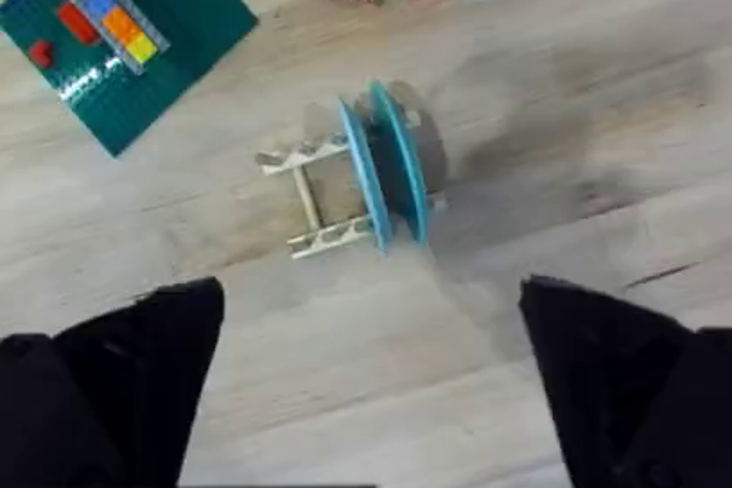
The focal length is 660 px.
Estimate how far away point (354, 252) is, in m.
0.516
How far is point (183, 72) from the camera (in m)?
0.516
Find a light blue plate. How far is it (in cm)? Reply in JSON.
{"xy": [356, 135], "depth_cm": 40.4}
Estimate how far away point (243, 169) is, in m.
0.520
